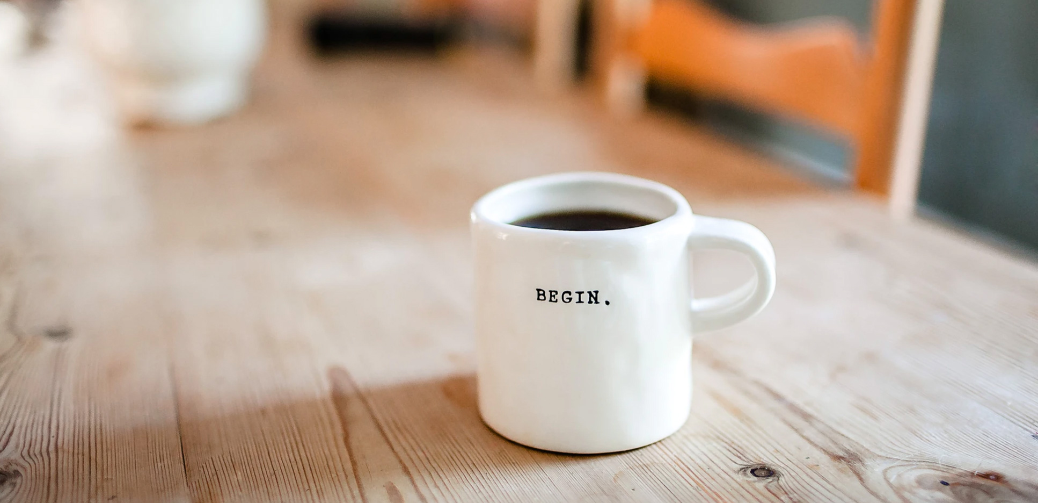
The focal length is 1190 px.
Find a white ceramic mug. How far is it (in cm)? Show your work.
Pixel: (614, 314)
Opposite edges: (496, 430), (687, 204)
Span in pixels = sqrt((687 - 496)^2 + (430 - 204)^2) = 296 px
Physical span ≈ 11.4 cm
Distance = focal length * physical span / span in pixels = 1190 * 11.4 / 296 = 45.8 cm
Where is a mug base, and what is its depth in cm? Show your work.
Pixel: (575, 449)
Opposite edges: (480, 418), (675, 432)
Span in pixels = sqrt((675 - 480)^2 + (432 - 418)^2) = 196 px
Physical span ≈ 7.7 cm
Distance = focal length * physical span / span in pixels = 1190 * 7.7 / 196 = 46.8 cm
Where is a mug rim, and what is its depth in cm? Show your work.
Pixel: (573, 178)
Opposite edges: (473, 205), (687, 203)
Span in pixels = sqrt((687 - 473)^2 + (205 - 203)^2) = 214 px
Physical span ≈ 8.7 cm
Distance = focal length * physical span / span in pixels = 1190 * 8.7 / 214 = 48.4 cm
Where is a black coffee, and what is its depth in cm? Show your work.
Pixel: (583, 220)
Opposite edges: (512, 222), (655, 220)
Span in pixels = sqrt((655 - 512)^2 + (222 - 220)^2) = 143 px
Physical span ≈ 5.9 cm
Distance = focal length * physical span / span in pixels = 1190 * 5.9 / 143 = 49.1 cm
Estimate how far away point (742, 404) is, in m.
0.508
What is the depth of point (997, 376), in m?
0.524
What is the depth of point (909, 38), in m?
0.731
